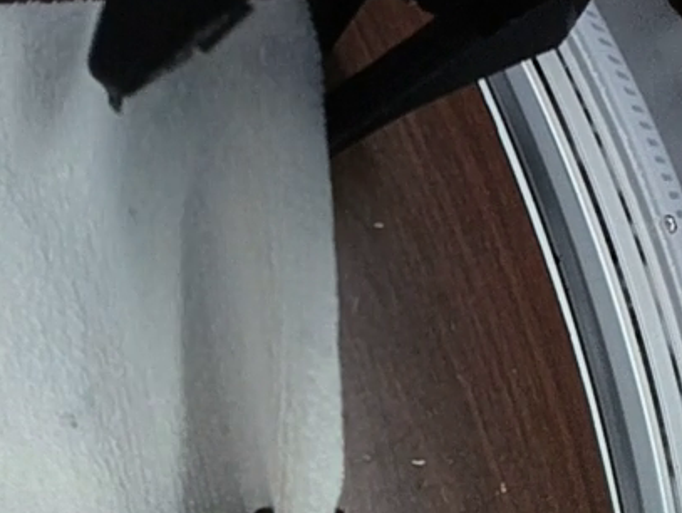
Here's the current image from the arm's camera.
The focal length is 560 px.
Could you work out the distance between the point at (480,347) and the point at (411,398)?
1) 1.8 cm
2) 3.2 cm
2

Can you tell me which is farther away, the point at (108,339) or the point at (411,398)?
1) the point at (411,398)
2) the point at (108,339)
1

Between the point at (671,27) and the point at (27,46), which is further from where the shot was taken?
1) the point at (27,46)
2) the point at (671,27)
2

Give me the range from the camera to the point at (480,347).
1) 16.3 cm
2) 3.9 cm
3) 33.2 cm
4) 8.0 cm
1

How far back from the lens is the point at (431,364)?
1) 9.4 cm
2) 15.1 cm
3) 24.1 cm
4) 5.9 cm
2

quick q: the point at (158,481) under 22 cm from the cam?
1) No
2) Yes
2

